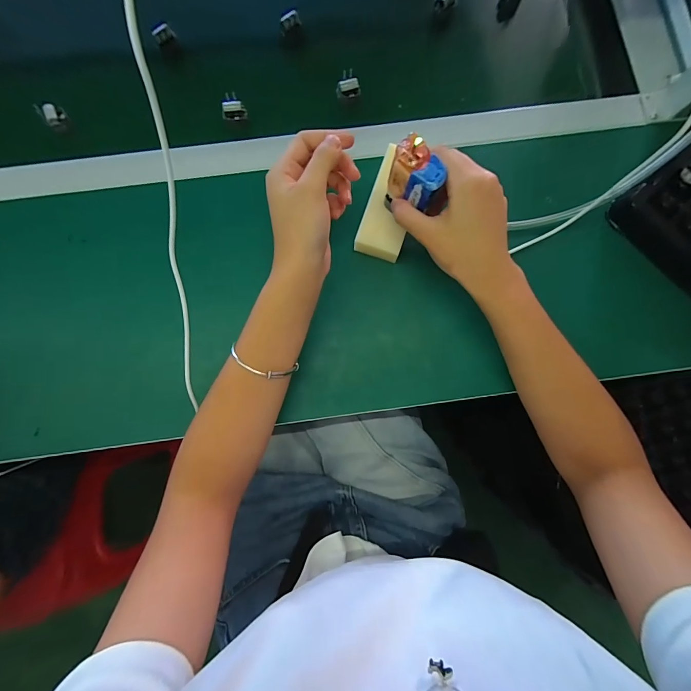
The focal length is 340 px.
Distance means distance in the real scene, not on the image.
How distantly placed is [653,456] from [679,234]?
10.32 inches

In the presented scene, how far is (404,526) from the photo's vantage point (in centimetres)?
42.9

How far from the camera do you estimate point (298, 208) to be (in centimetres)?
26.9

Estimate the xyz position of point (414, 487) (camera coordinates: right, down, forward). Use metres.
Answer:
(0.094, 0.194, 0.461)

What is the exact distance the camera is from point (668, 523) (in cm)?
26.8

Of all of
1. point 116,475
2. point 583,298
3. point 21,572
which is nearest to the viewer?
point 583,298

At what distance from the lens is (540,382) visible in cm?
32.9

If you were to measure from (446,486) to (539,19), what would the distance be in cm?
65.6

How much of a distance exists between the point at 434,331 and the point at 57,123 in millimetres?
510

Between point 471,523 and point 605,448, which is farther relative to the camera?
point 471,523

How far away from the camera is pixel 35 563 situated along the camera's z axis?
0.552 meters

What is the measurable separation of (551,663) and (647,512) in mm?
159

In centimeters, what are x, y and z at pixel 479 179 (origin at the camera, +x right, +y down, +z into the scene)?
(11.5, -14.3, 29.1)

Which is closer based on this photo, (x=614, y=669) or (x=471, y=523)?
(x=614, y=669)

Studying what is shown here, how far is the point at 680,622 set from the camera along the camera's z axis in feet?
0.655

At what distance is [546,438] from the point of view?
354 millimetres

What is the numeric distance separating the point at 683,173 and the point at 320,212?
0.422 meters

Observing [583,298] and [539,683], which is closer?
[539,683]

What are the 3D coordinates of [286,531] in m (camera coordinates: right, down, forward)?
(-0.079, 0.246, 0.448)

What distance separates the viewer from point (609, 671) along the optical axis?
17.8 cm

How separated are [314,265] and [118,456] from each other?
0.683 m

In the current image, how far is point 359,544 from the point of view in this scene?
1.267ft

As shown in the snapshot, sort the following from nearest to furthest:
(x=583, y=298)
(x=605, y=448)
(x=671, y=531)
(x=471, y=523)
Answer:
(x=671, y=531), (x=605, y=448), (x=583, y=298), (x=471, y=523)
